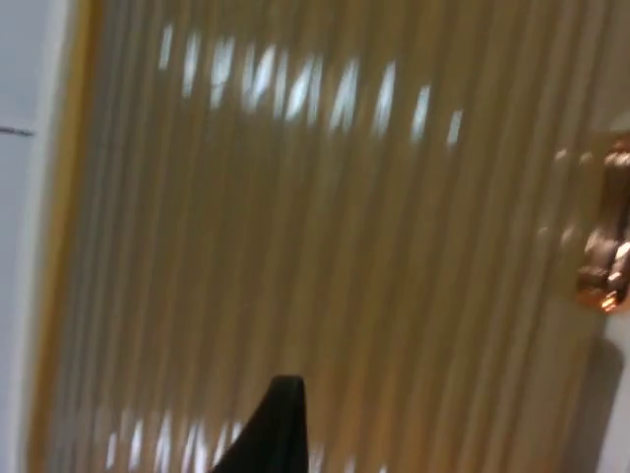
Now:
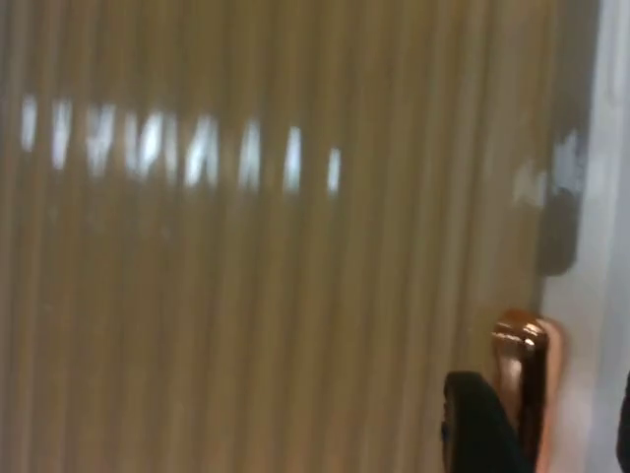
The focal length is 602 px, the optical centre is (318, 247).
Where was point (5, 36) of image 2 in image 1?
out of view
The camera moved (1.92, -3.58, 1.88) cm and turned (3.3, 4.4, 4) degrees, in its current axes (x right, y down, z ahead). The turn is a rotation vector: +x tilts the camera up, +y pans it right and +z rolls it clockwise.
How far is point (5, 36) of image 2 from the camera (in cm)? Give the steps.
In image 1: out of view, so can't triangulate
Depth ≈ 15.4 cm
